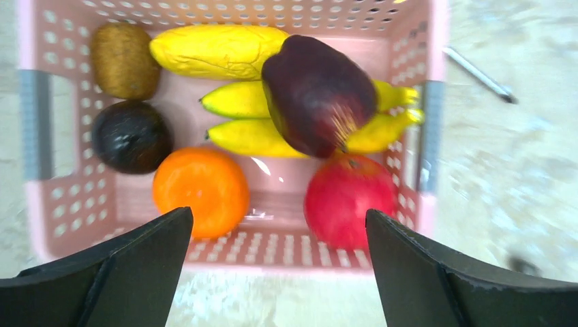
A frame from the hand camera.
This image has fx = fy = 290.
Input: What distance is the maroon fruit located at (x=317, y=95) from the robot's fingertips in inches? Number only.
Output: 3.0
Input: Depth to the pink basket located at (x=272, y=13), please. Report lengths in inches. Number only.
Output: 9.2
